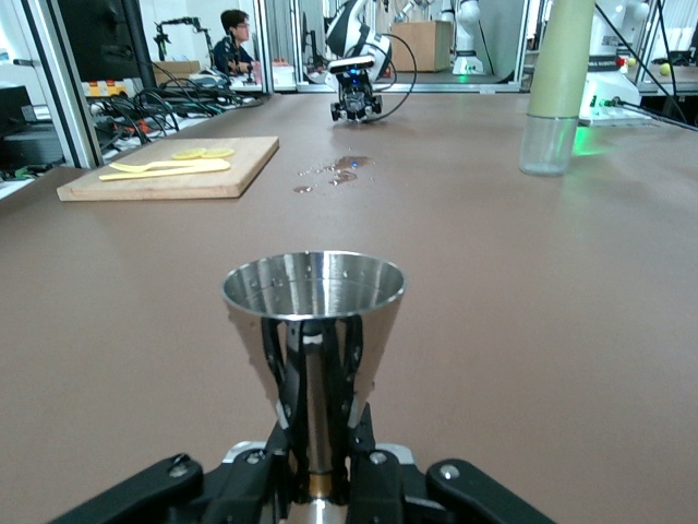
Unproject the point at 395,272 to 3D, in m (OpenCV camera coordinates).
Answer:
(0.011, 0.002, 0.113)

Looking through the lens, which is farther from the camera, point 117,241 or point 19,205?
point 19,205

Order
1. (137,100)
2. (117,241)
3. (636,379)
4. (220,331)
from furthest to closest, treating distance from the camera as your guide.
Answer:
(137,100) → (117,241) → (220,331) → (636,379)

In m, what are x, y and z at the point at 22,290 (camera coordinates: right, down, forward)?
(-0.277, 0.021, 0.351)

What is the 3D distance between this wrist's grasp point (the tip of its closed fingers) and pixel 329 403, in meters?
0.07

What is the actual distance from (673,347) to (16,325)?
456 millimetres

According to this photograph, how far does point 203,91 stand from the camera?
151.7 cm

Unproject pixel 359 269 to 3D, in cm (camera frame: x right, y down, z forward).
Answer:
(0.2, 0.1, 12.1)

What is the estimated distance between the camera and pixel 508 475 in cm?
19.4

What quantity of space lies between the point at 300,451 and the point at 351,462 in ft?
0.06

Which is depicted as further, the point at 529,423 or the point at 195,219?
the point at 195,219

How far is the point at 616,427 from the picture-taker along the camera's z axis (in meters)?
0.22

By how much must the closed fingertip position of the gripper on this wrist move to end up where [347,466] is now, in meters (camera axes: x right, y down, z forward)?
(0.009, -0.004, -0.041)

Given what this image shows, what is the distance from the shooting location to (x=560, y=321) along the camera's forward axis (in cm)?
30.2

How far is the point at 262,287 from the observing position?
11.9 cm

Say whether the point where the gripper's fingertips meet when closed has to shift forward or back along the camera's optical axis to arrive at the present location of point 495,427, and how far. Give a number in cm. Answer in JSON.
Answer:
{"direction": "forward", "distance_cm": 5.5}

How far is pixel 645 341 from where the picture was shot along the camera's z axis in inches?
11.03

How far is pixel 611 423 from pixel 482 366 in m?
0.07

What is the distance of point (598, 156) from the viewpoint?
2.424ft

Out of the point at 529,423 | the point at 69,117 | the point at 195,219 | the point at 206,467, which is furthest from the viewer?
the point at 69,117

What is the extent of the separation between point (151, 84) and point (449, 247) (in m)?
1.28

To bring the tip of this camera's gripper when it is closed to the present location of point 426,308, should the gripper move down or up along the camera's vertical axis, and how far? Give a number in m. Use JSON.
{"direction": "up", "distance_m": 0.031}

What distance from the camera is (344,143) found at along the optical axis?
858mm

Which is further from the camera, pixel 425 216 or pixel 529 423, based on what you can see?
pixel 425 216

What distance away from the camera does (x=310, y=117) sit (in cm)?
118.8

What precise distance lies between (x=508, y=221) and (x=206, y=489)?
435 millimetres

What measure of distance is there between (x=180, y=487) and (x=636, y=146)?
0.96 metres
